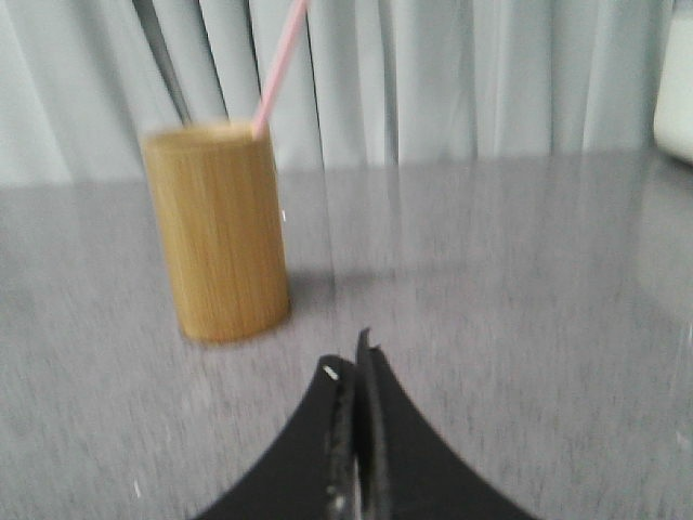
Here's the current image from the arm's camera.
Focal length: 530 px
**Question:** What does the bamboo cylinder @ 212,176 measure across?
**Answer:** roughly 7.6 cm

**Question:** how long is the bamboo cylinder @ 212,176
**Answer:** roughly 15.1 cm

